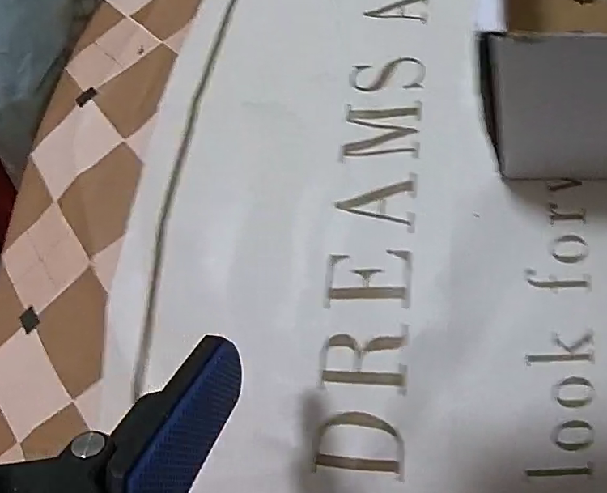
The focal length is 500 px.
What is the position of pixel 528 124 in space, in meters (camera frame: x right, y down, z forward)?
(0.057, -0.031, 0.115)

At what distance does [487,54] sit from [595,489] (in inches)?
4.74

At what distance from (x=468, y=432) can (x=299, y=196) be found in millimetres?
98

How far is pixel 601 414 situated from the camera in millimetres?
116

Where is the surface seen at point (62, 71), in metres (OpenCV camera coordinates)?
(-0.161, -0.103, 0.278)

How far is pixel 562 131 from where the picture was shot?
11.5cm

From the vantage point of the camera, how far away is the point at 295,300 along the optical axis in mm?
165

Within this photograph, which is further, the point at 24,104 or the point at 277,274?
the point at 24,104

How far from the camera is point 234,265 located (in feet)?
0.59

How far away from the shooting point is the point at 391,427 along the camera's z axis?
0.14 m

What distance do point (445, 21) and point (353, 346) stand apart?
5.17 inches

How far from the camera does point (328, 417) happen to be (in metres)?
0.15

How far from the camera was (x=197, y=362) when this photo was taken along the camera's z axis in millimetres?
108

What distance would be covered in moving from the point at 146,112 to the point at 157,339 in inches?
4.31

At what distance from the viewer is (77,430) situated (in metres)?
0.19

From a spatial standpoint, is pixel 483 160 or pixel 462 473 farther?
pixel 483 160

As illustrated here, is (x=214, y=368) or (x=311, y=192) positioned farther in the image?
(x=311, y=192)

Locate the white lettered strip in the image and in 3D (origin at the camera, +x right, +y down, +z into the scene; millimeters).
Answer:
(353, 214), at (17, -11, 167)
